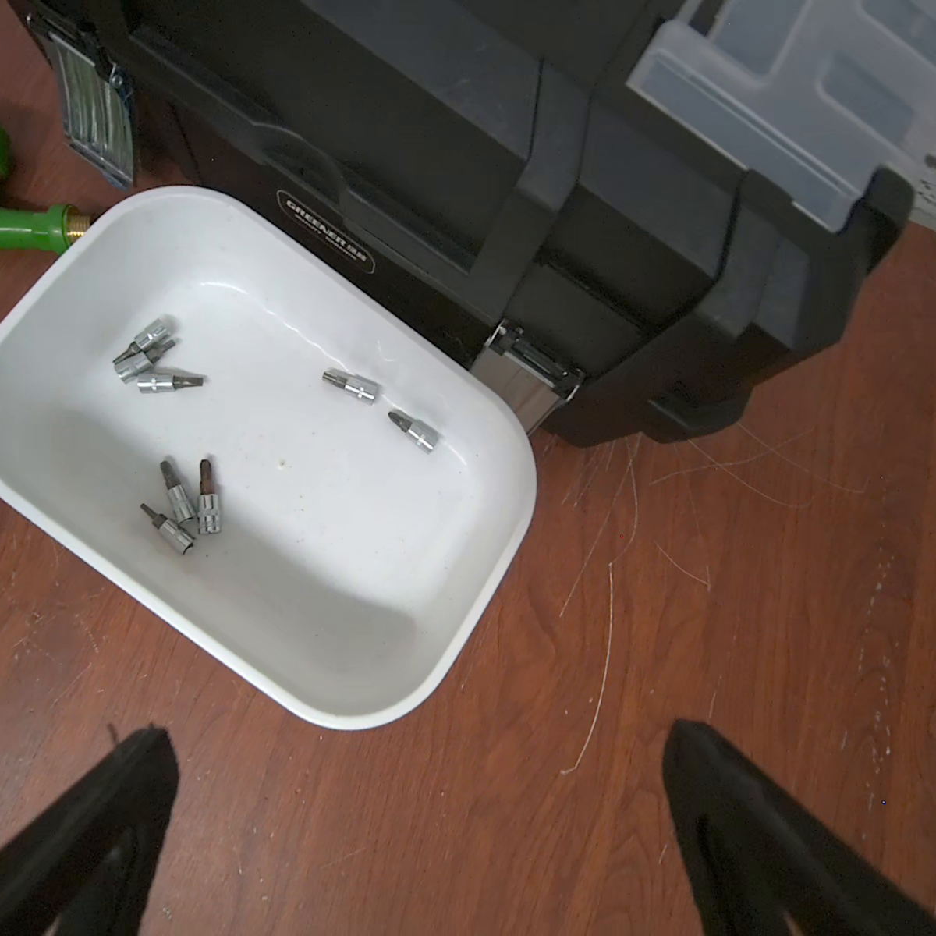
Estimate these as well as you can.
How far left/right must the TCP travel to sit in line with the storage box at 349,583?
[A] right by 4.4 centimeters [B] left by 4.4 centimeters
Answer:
[B] left by 4.4 centimeters
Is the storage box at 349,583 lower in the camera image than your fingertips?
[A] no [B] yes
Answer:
[A] no
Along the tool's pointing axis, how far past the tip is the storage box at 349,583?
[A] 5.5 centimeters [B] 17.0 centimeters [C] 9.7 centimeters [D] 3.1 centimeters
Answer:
[B] 17.0 centimeters
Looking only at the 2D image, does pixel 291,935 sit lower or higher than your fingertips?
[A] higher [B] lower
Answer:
[B] lower
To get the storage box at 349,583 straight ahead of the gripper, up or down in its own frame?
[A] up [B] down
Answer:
[B] down
